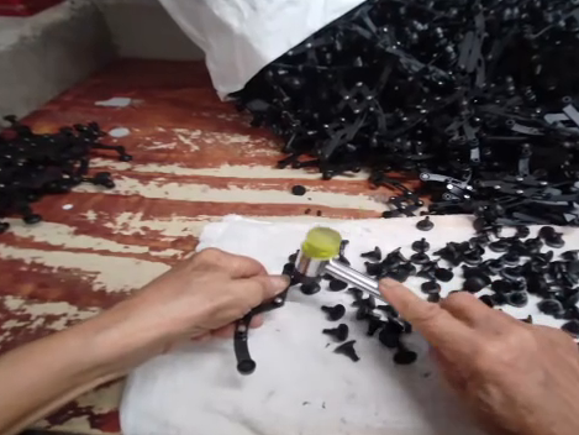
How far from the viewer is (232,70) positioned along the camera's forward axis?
498 mm

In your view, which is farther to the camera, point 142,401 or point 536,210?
point 536,210

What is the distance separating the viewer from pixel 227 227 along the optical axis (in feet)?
1.25

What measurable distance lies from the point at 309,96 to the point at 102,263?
0.34 metres

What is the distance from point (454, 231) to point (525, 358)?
0.647 ft

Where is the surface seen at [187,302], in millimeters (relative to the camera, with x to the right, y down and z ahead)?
(-51, 58, 197)

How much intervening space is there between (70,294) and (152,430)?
6.88 inches

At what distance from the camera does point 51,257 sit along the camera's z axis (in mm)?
388

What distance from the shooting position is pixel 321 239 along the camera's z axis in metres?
0.25

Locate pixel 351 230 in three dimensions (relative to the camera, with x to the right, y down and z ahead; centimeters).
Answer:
(5.9, 1.8, 35.7)

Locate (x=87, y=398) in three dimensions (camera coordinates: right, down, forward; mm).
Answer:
(-138, 165, 265)

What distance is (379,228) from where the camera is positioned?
354mm

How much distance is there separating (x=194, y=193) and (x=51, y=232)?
14.8 cm

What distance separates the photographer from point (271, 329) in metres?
0.28

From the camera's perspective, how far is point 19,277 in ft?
1.21

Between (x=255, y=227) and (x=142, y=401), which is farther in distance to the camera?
(x=255, y=227)

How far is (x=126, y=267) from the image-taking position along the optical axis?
36.7 centimetres

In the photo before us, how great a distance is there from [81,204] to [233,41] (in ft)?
0.93

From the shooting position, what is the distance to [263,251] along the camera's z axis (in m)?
0.34

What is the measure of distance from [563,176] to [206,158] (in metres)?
0.41
